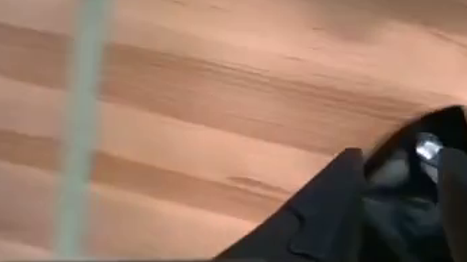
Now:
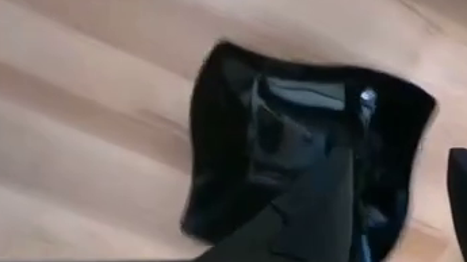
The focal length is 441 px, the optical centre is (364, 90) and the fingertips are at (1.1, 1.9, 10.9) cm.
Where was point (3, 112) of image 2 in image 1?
[120, 199]
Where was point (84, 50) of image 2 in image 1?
[179, 133]
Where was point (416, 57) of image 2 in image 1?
[461, 81]
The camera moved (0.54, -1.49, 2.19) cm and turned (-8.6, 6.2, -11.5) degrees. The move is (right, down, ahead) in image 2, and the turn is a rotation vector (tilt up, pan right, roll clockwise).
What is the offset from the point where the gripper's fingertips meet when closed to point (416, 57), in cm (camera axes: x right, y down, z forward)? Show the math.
Match in image 1: (461, 81)
Lens distortion: small
Corrected for the turn = (461, 81) rotated by (8.6, -6.2, 11.5) degrees = (419, 30)
Parallax in y = 30 - 57 = -27 px
Pixels from centre = 30 - 90 = -60 px
Depth = (focal length * move down - pixels from centre * move ahead) / parallax = (441 * (-1.49) - (-60) * 2.19) / (-27) = (-657.09 - (-131.4)) / (-27) = -525.69 / (-27) = 19.5 cm
Right of the camera = (x - centre x) * depth / focal length = (416 - 364) * 19.5 / 441 = 2.3 cm
Down from the camera = (y - centre y) * depth / focal length = (57 - 90) * 19.5 / 441 = -1.5 cm
From the fingertips = (right, down, depth) - fingertips = (2.3, -1.5, 19.5) - (1.1, 1.9, 10.9) = (1.2, -3.4, 8.6) cm
Between the fingers? no
